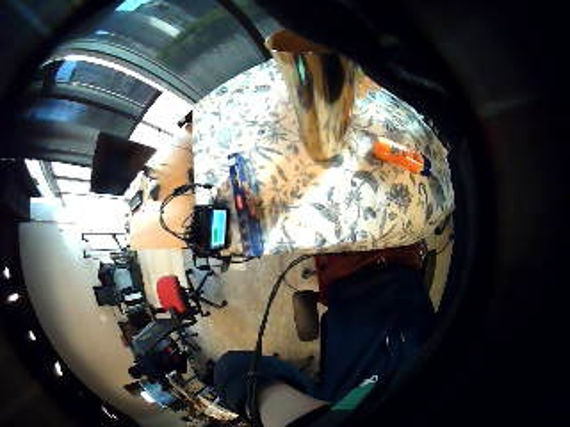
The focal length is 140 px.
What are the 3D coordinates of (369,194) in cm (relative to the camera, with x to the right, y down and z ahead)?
(31.2, -5.7, 26.5)

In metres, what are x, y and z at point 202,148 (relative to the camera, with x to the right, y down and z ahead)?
(-0.187, -0.308, 0.563)

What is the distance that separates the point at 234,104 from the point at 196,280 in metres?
2.06

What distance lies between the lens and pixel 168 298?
1.28 metres

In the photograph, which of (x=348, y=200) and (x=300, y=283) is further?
(x=300, y=283)

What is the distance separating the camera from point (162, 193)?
820mm

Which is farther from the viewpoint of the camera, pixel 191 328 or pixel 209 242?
pixel 191 328

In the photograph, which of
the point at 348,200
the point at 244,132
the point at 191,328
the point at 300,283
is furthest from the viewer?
the point at 191,328

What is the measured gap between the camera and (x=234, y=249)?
0.47m

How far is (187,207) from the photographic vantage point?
0.65 metres

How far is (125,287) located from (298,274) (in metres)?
4.19

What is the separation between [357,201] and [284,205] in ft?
0.65

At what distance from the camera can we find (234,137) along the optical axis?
1.570 ft

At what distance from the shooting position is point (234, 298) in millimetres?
1516

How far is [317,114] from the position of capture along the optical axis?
17.9cm

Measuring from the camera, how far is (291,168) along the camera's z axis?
37.4cm

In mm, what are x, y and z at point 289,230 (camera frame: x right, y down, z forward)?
(127, 36, 379)

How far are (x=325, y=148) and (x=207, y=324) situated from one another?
99.82 inches

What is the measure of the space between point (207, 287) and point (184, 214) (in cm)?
148.3

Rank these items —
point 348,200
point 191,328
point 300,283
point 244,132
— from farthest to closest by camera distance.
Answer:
point 191,328, point 300,283, point 244,132, point 348,200

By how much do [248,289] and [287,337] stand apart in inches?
28.68

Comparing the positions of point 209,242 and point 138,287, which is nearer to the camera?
point 209,242

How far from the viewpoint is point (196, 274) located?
1.84 metres
